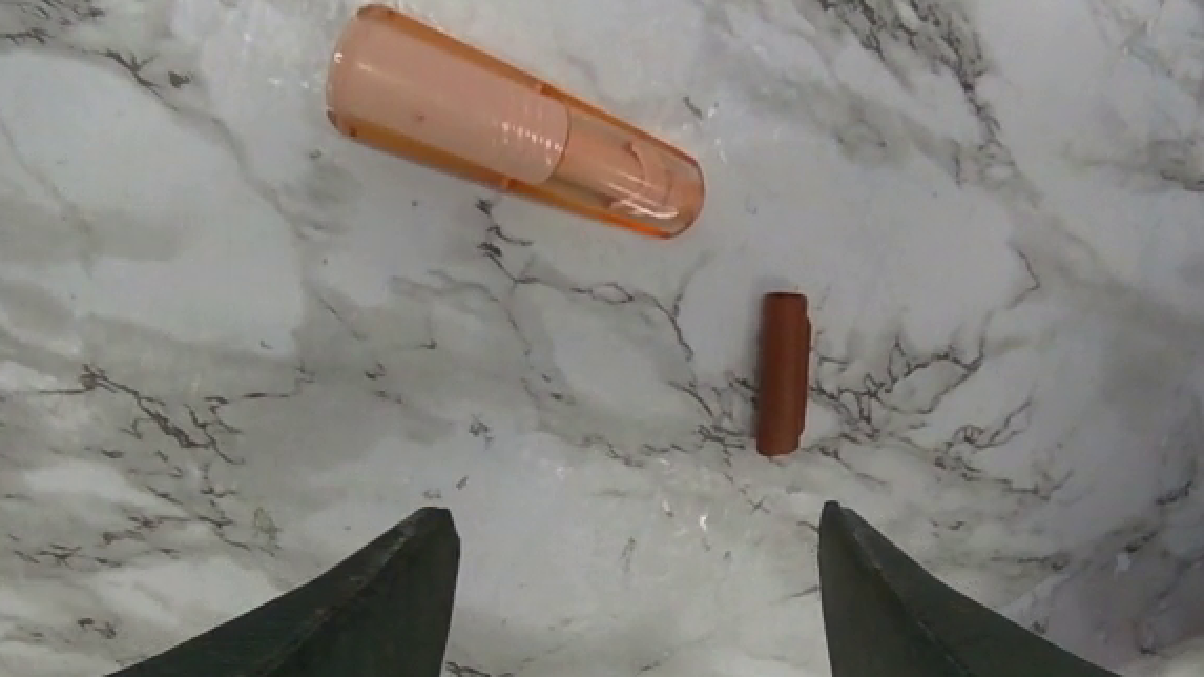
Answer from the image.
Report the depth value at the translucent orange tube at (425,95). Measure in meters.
approximately 0.185 m

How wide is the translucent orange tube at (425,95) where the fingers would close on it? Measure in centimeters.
approximately 2.4 cm

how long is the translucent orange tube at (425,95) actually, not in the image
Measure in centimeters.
approximately 8.3 cm

